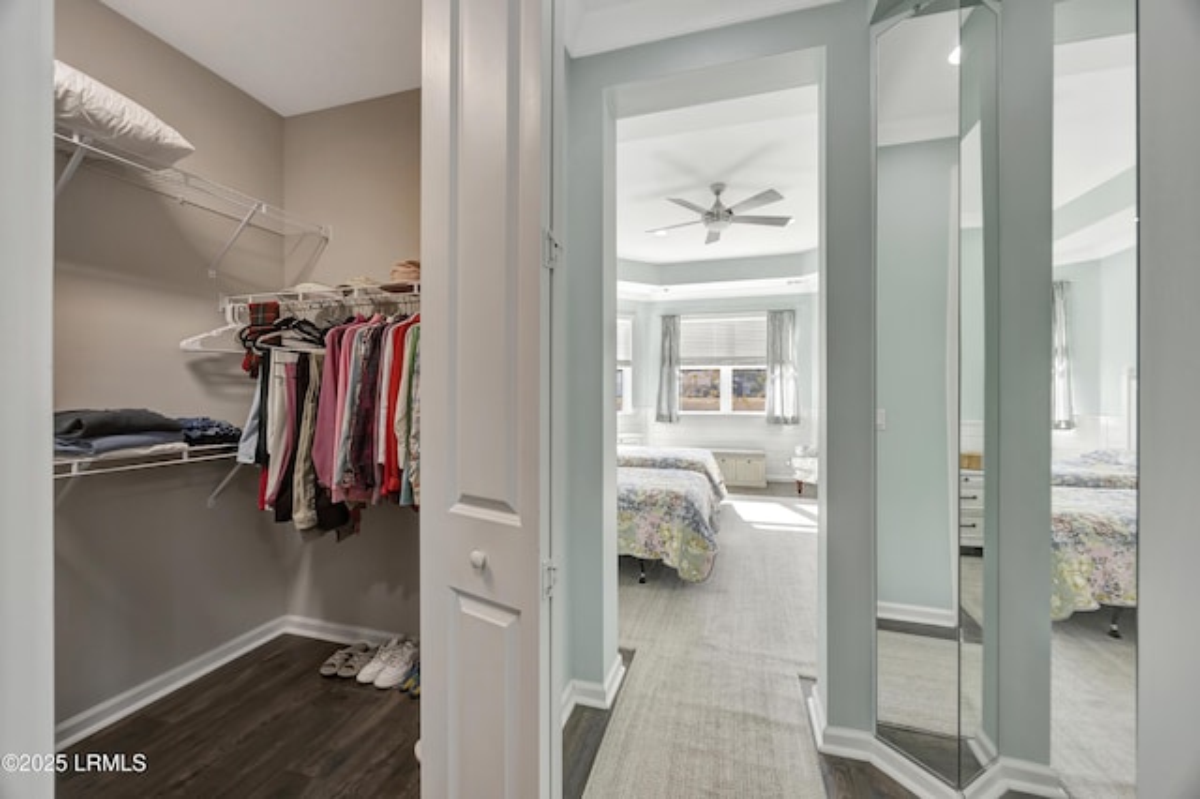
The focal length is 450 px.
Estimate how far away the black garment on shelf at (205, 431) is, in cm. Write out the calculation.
Edge pixels: (182, 432), (241, 431)
True size ≈ 24.0 cm
Size in pixels = √((241 - 182)² + (432 - 431)²) = 59 px
Distance from the camera = focal length × true size / size in pixels = 450 × 24.0 / 59 = 183.1 cm
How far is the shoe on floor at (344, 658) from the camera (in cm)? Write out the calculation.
Edge pixels: (319, 672), (377, 647)
True size ≈ 28.8 cm
Size in pixels = √((377 - 319)² + (672 - 647)²) = 63 px
Distance from the camera = focal length × true size / size in pixels = 450 × 28.8 / 63 = 205.7 cm
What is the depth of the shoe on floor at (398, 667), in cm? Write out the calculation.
Edge pixels: (415, 641), (380, 689)
True size ≈ 26.3 cm
Size in pixels = √((415 - 380)² + (689 - 641)²) = 59 px
Distance from the camera = focal length × true size / size in pixels = 450 × 26.3 / 59 = 200.6 cm
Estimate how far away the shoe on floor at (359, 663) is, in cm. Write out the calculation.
Edge pixels: (370, 647), (342, 678)
True size ≈ 18.7 cm
Size in pixels = √((370 - 342)² + (678 - 647)²) = 42 px
Distance from the camera = focal length × true size / size in pixels = 450 × 18.7 / 42 = 200.4 cm
